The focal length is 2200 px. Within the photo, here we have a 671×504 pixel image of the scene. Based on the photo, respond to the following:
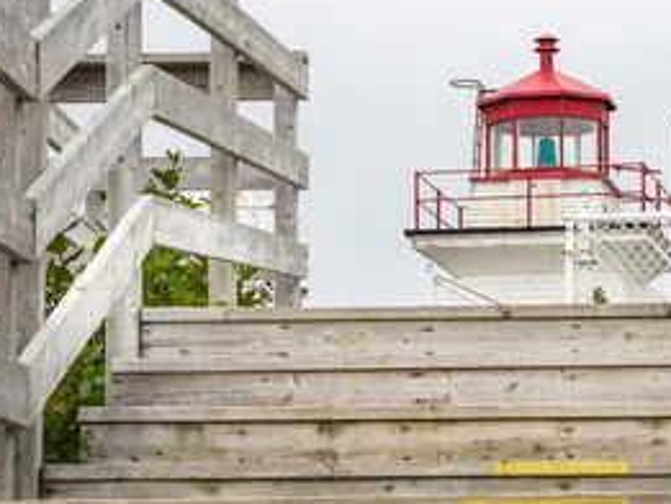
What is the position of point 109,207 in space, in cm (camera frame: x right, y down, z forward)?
(-61, -12, 595)

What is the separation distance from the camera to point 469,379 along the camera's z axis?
5553mm

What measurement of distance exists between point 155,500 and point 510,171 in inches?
712

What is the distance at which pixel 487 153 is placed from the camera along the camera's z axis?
920 inches

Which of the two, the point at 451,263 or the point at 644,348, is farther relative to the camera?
the point at 451,263

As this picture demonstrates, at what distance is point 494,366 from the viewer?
5548 mm

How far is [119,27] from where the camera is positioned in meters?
5.91

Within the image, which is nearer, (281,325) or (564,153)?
(281,325)

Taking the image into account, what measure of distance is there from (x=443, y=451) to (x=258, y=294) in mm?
3556

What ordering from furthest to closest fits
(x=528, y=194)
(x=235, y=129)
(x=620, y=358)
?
(x=528, y=194)
(x=235, y=129)
(x=620, y=358)

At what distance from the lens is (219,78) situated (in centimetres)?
677

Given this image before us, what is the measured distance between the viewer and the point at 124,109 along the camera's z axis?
18.9 feet

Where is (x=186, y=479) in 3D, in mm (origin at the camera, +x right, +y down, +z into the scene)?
(-328, 502, 4916)

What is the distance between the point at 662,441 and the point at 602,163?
59.3 feet

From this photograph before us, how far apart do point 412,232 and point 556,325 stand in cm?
1574

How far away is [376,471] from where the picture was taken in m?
4.79

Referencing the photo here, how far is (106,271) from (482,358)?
1002 millimetres

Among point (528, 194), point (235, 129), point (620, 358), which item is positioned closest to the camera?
point (620, 358)

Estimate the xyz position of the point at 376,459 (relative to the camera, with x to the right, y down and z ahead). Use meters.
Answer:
(0.10, 0.48, 5.16)

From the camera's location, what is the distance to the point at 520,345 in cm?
581

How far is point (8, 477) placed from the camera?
4840 mm

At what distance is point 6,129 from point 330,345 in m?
1.32

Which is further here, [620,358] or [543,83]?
[543,83]
